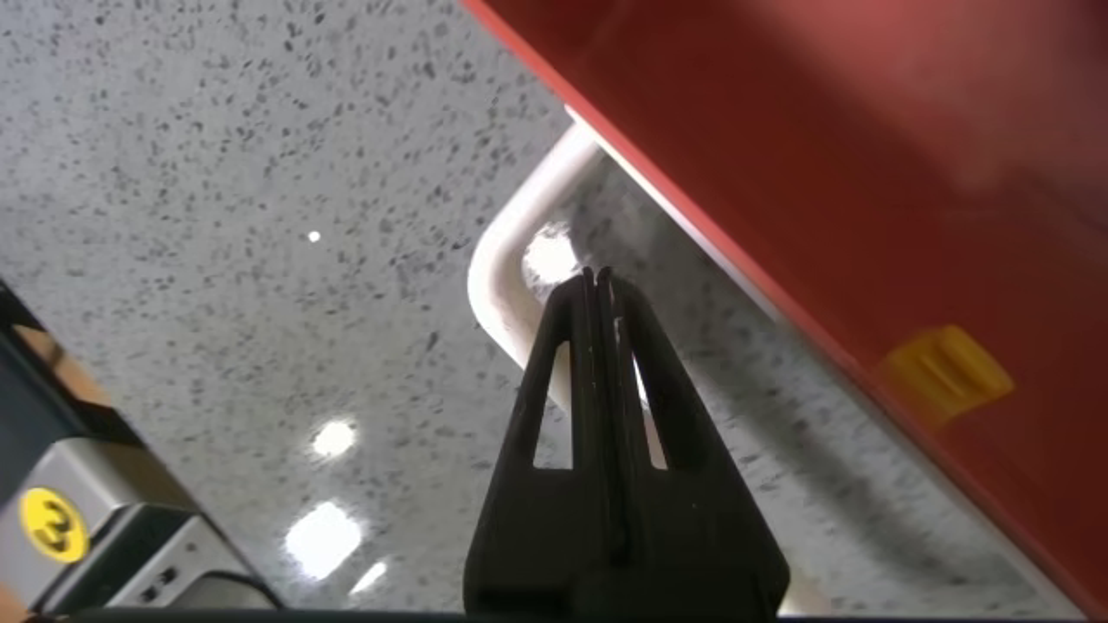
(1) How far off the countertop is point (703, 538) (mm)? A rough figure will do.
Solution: Its height is 86 mm.
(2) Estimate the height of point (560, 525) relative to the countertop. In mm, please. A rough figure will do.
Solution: Its height is 89 mm.
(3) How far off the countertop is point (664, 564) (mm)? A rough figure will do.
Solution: Its height is 92 mm.
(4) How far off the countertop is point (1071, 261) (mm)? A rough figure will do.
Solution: It's 0 mm up.
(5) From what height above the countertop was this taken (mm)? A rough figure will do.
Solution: The camera is at 148 mm.
